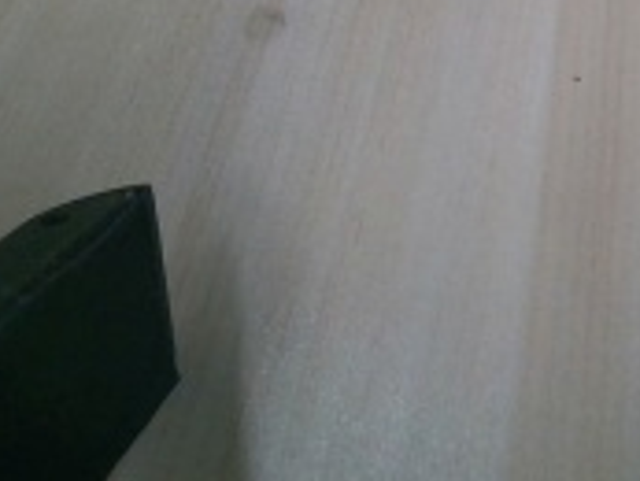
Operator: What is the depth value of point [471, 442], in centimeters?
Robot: 9.4
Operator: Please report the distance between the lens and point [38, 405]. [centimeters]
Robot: 7.4
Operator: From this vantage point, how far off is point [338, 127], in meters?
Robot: 0.112
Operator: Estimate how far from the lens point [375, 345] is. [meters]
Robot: 0.100
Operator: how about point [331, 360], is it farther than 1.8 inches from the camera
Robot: yes
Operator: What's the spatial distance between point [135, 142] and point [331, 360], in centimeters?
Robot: 4.2
